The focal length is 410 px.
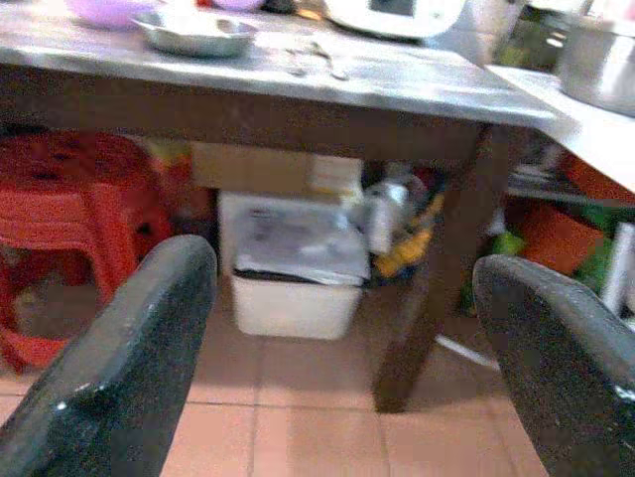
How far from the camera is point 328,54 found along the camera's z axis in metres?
0.585

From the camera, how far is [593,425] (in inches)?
2.46

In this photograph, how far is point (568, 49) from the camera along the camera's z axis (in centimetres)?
61.2

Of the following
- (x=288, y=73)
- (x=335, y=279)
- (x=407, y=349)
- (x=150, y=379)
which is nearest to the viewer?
(x=150, y=379)

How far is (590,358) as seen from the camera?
0.063 m

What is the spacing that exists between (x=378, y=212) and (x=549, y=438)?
3.202ft

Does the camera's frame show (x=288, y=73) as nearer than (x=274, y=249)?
Yes

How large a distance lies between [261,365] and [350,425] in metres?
0.257

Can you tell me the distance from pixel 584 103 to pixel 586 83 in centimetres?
2.8

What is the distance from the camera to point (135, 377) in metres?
0.060

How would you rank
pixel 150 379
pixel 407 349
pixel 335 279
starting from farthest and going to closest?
pixel 335 279, pixel 407 349, pixel 150 379

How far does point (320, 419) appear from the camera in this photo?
90.4 centimetres

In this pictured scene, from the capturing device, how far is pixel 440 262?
25.90 inches

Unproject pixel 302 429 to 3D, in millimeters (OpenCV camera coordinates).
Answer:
(-42, 425, 883)

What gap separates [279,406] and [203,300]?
909mm

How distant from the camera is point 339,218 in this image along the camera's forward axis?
107.0 cm

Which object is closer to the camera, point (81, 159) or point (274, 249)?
point (81, 159)

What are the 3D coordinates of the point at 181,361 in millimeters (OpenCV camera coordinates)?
(-27, 24, 78)

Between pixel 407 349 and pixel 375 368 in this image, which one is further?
pixel 375 368

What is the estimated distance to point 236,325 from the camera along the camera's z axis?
1.085 metres

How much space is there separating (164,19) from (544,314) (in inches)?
24.36

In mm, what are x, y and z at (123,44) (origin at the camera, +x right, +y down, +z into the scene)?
(-248, -240, 502)

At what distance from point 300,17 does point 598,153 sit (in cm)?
68.5
